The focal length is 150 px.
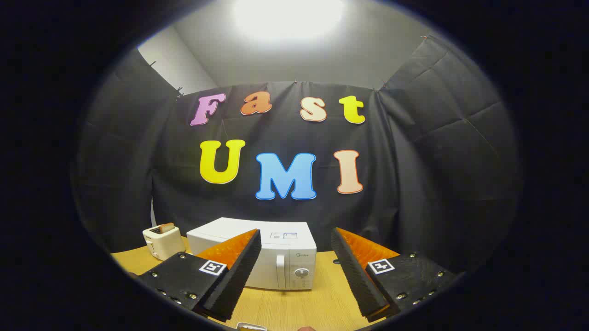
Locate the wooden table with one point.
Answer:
[294, 305]

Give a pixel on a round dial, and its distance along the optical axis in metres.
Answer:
[301, 272], 0.322 metres

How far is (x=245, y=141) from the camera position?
872mm

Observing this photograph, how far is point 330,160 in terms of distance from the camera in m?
0.862

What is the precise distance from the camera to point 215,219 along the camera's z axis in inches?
30.00

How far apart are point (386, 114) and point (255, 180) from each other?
3.246 ft

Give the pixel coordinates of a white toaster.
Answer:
(162, 241)

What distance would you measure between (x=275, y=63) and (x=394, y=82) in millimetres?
1900

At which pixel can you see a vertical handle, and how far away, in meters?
(280, 271), 0.312 meters

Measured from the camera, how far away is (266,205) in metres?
0.801

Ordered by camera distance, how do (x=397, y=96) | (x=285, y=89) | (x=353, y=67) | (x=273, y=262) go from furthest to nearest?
(x=353, y=67) → (x=285, y=89) → (x=397, y=96) → (x=273, y=262)

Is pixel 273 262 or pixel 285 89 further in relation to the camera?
pixel 285 89

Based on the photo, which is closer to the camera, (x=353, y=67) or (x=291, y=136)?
(x=291, y=136)

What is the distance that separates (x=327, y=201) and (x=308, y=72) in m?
2.221

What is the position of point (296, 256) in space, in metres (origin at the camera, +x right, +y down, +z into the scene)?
(-0.006, 0.251, 0.328)

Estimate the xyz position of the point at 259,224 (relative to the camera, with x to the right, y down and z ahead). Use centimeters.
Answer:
(-14.8, 23.3, 53.1)

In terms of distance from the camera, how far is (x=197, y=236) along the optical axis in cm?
31.8

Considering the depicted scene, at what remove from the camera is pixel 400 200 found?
25.89 inches

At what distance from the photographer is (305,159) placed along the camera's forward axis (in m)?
0.857

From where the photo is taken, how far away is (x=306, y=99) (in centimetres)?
95.4

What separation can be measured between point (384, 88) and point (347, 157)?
2.475 feet
